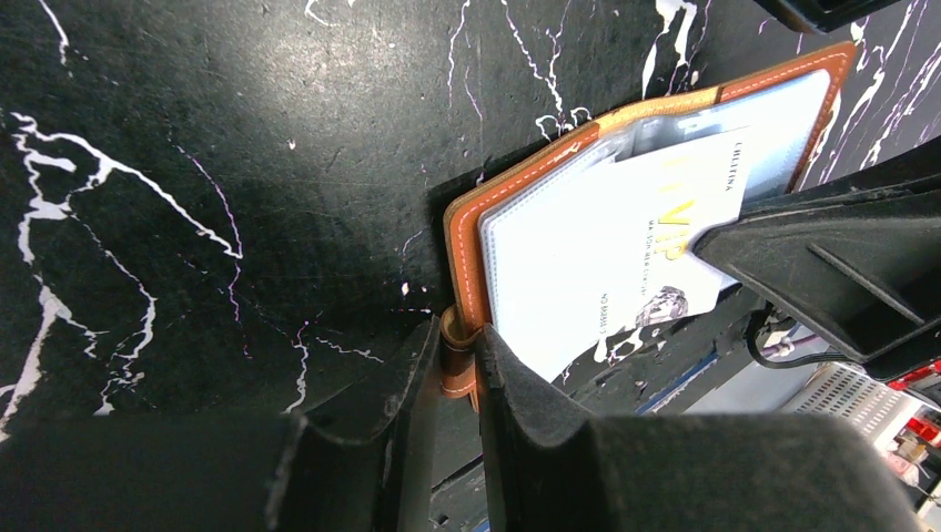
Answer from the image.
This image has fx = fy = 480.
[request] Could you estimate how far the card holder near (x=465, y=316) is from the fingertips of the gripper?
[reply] Approx. 0.8 centimeters
